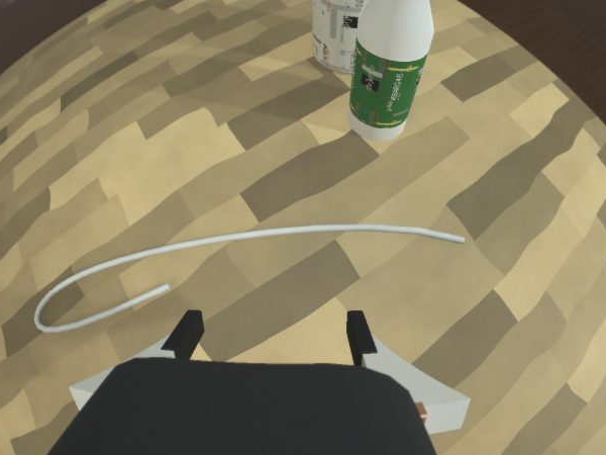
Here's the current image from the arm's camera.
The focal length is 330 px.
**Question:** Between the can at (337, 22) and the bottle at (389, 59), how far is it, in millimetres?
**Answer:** The segment joining the bottle at (389, 59) and the can at (337, 22) has a length of 80 millimetres.

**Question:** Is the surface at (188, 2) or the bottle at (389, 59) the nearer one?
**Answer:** Between the surface at (188, 2) and the bottle at (389, 59), the lens is nearest to the bottle at (389, 59).

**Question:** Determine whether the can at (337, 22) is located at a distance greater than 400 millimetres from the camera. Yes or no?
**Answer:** no

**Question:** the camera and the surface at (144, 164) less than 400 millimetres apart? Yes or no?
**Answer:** yes

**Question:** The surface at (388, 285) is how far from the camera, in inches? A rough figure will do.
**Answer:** The surface at (388, 285) is at a depth of 8 inches.

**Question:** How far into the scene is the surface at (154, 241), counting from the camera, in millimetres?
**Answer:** The surface at (154, 241) is at a depth of 211 millimetres.

